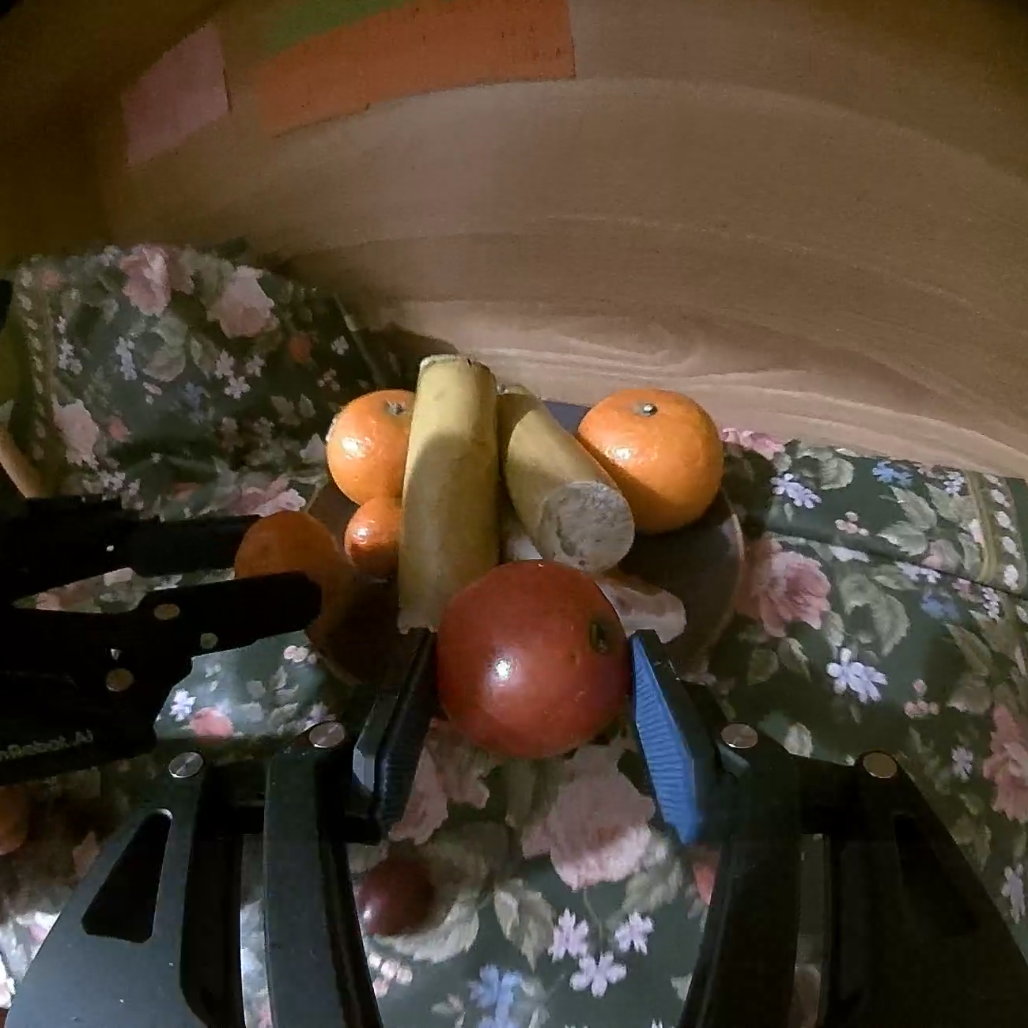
1. Am I right that the red round fruit located at <531, 644> is wider than 20mm?
Yes.
2. Estimate how far from the lens the red round fruit located at <531, 644> is.
101mm.
3. Report the depth value at the small dark red fruit located at <394, 893>.
112mm.
